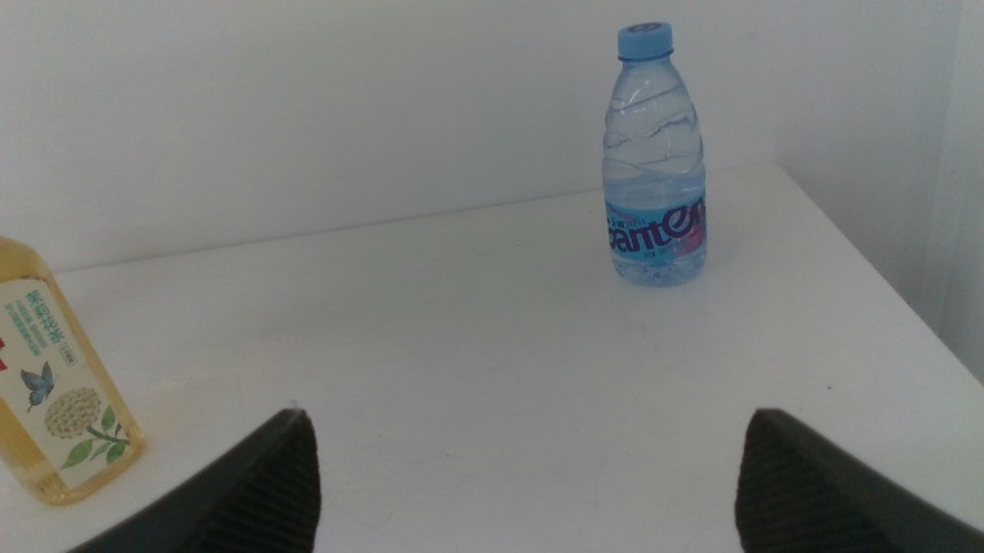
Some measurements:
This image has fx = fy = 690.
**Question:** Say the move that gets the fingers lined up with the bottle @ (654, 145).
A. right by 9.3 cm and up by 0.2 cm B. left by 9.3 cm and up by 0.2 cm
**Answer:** A

